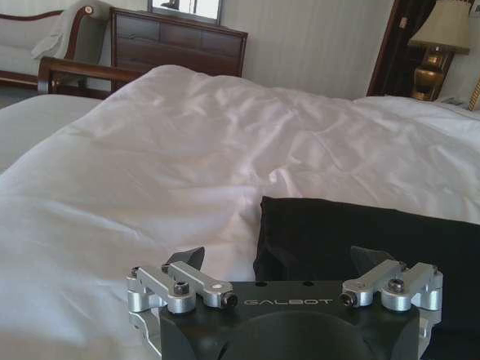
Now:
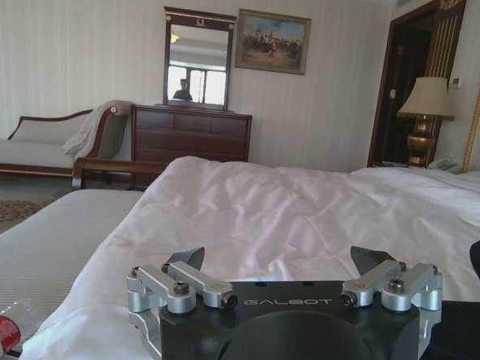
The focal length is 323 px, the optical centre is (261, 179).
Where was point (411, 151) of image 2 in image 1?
[416, 86]
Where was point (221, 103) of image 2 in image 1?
[214, 17]
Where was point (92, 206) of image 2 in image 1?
[60, 111]
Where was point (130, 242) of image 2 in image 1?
[89, 133]
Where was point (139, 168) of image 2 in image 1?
[118, 75]
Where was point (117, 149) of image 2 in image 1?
[97, 61]
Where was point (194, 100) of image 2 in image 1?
[183, 11]
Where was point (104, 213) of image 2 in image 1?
[73, 120]
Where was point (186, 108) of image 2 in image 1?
[174, 18]
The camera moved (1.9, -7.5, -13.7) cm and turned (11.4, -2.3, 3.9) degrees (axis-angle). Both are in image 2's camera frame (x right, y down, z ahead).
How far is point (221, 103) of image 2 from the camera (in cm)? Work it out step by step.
Match in image 1: (214, 17)
Lens distortion: small
Corrected for the turn = (214, 17) rotated by (-11.4, 2.3, -3.9) degrees = (222, 94)
Parallax in y = 94 - 103 = -9 px, too small to triangulate
Estimated depth ≈ 357.2 cm
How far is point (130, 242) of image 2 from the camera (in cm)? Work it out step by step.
Match in image 1: (89, 133)
Lens distortion: small
Corrected for the turn = (89, 133) rotated by (-11.4, 2.3, -3.9) degrees = (106, 209)
Parallax in y = 209 - 242 = -33 px
Pixels from centre = 209 - 179 = 30 px
Depth = (focal length * move down - pixels from centre * move ahead) / parallax = (323 * (-7.5) - 30 * (-13.7)) / (-33) = (-2422.5 - (-411)) / (-33) = -2011.5 / (-33) = 61.0 cm
